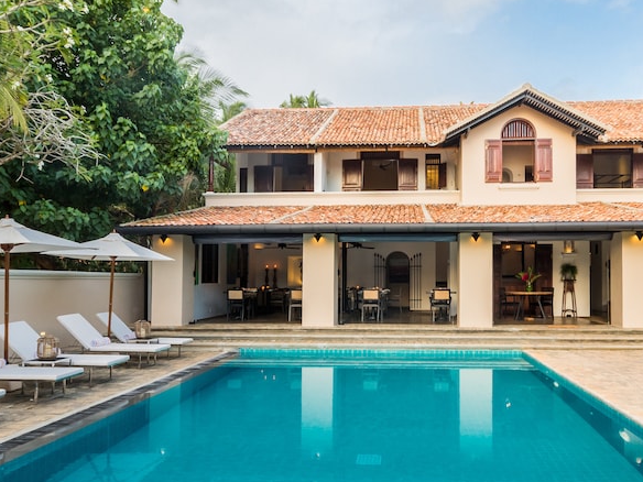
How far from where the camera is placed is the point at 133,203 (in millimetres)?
18904

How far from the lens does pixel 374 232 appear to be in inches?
680

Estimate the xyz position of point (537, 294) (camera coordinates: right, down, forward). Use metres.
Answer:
(6.57, 1.57, 19.45)

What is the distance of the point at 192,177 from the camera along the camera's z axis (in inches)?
896

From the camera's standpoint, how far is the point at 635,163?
19979 mm

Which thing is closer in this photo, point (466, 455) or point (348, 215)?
point (466, 455)

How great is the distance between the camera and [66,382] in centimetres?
1168

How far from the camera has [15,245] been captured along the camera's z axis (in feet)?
36.5

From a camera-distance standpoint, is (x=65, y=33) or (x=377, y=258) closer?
(x=65, y=33)

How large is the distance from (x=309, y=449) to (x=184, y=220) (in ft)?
36.2

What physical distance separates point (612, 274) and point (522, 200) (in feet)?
10.5

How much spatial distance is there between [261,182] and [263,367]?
866 centimetres

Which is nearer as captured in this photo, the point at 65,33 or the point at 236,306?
the point at 65,33

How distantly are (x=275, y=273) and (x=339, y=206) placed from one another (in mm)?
6809

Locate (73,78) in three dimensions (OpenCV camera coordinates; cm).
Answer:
(-615, -407, 1590)

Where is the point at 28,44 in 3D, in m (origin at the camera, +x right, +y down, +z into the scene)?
(-4.98, -3.36, 10.86)

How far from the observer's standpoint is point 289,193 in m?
20.7

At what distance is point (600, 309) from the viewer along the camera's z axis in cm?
2264

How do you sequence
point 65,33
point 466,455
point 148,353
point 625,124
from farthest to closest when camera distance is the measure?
1. point 625,124
2. point 148,353
3. point 65,33
4. point 466,455

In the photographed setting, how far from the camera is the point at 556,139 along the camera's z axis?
18.7 m

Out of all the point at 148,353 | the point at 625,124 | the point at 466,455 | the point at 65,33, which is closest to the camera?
the point at 466,455

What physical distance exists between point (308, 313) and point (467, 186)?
237 inches

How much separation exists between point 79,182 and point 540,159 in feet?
42.0
